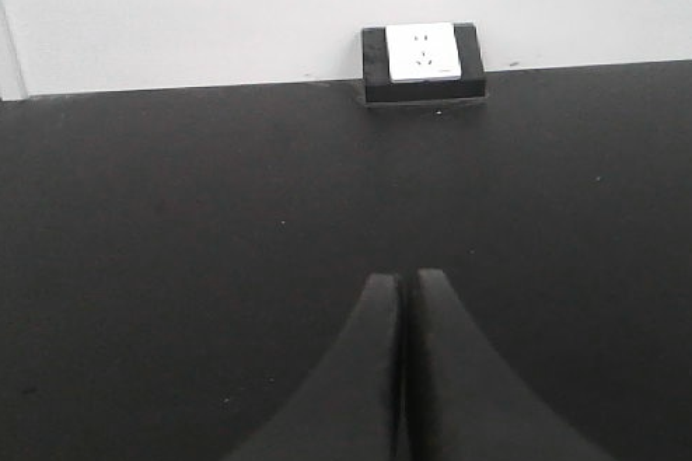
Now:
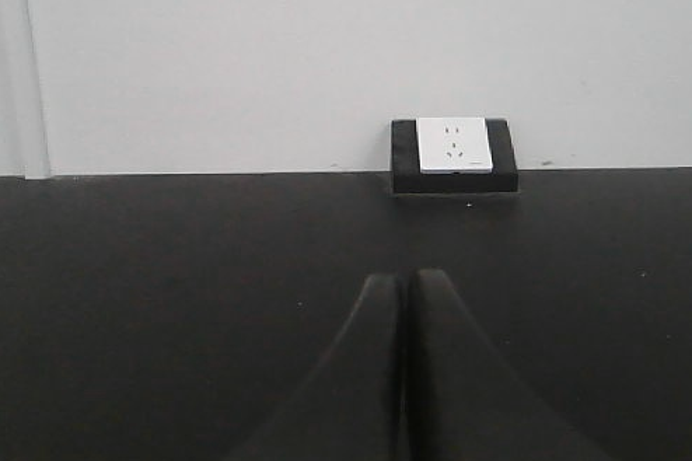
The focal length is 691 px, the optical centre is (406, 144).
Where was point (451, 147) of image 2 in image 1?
[421, 55]
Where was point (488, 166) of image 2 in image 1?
[456, 72]
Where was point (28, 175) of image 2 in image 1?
[5, 97]
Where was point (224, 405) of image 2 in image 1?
[221, 325]
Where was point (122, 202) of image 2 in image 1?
[102, 123]
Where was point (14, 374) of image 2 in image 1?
[25, 306]
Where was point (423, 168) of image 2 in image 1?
[394, 78]
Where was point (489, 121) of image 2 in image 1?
[457, 26]
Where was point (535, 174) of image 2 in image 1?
[502, 76]
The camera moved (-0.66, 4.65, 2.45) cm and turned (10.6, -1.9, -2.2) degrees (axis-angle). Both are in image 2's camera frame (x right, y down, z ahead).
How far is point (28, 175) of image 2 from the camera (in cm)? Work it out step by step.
In image 1: (5, 97)
Lens distortion: small
With the camera's turn undone = (5, 97) rotated by (-10.6, 1.9, 2.2) degrees = (34, 210)
Parallax in y = 210 - 175 = 35 px
Pixels from centre = 210 - 144 = 66 px
Depth = (focal length * move down - pixels from centre * move ahead) / parallax = (691 * 4.65 - 66 * 2.45) / 35 = (3213.15 - 161.7) / 35 = 3051.45 / 35 = 87.2 cm
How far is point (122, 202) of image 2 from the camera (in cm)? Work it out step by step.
In image 1: (102, 123)
Lens distortion: small
With the camera's turn undone = (102, 123) rotated by (-10.6, 1.9, 2.2) degrees = (125, 240)
Parallax in y = 240 - 202 = 38 px
Pixels from centre = 240 - 144 = 96 px
Depth = (focal length * move down - pixels from centre * move ahead) / parallax = (691 * 4.65 - 96 * 2.45) / 38 = (3213.15 - 235.2) / 38 = 2977.95 / 38 = 78.4 cm
